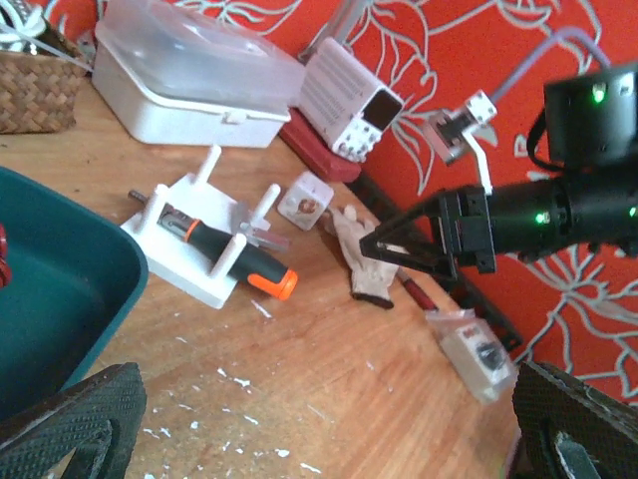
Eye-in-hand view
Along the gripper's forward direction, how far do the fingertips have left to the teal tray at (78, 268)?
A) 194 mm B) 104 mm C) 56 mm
A)

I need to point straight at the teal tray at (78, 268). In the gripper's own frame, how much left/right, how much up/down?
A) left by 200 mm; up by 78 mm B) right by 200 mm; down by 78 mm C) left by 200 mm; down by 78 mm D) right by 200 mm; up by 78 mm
C)

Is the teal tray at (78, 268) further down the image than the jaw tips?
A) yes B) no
B)

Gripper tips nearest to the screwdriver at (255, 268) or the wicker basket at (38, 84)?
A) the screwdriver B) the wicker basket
A)

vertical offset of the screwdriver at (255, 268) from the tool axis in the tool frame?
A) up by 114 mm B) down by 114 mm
B)

